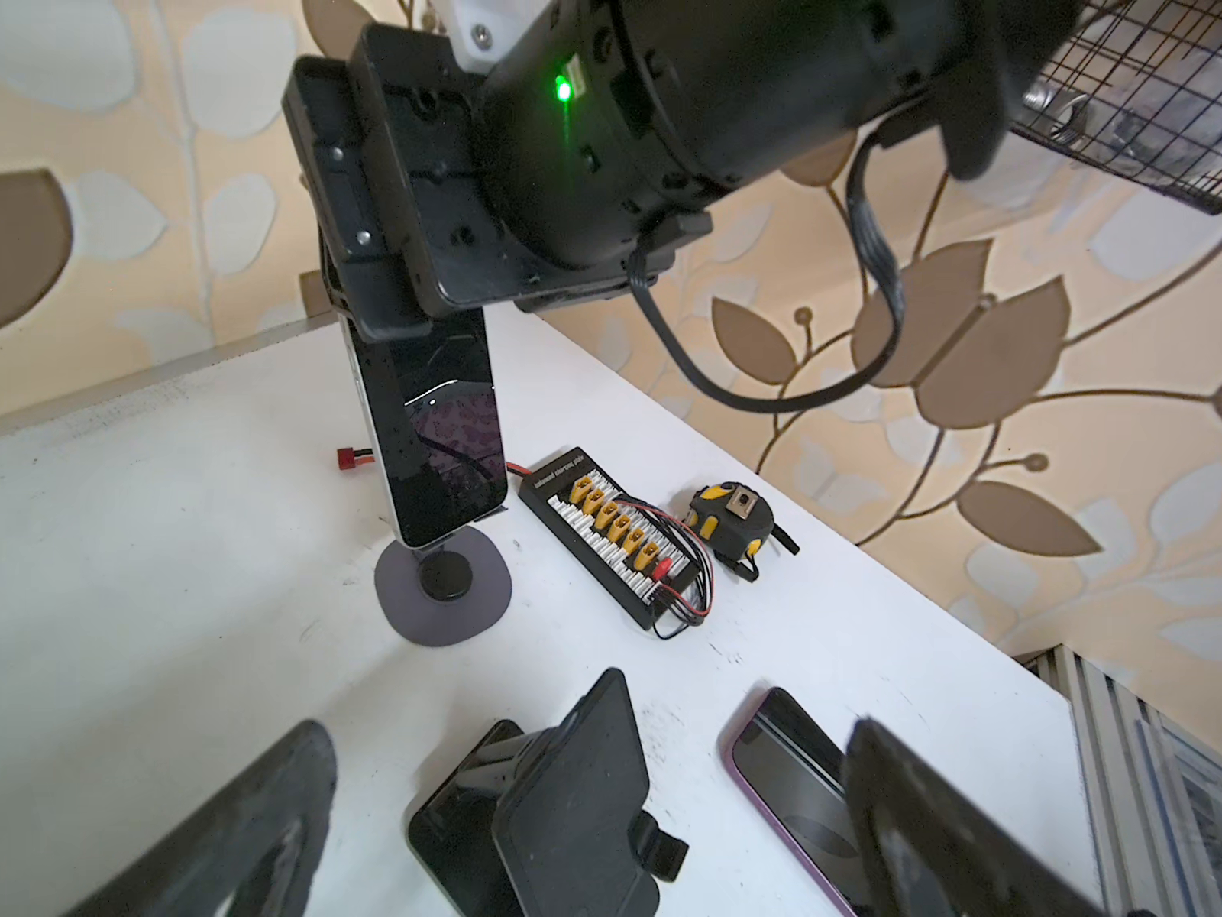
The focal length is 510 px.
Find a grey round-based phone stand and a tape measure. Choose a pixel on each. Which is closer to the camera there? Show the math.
Grey round-based phone stand: pixel (443, 608), depth: about 32.0 cm
Tape measure: pixel (729, 516), depth: about 41.1 cm
Depths: 32.0 < 41.1
Closer to the camera: grey round-based phone stand
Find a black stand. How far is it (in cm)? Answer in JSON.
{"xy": [575, 793], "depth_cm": 18.0}
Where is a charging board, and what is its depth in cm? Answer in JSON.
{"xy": [609, 532], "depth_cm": 38.7}
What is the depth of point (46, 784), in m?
0.217
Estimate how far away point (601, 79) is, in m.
0.105
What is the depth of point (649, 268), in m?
0.173
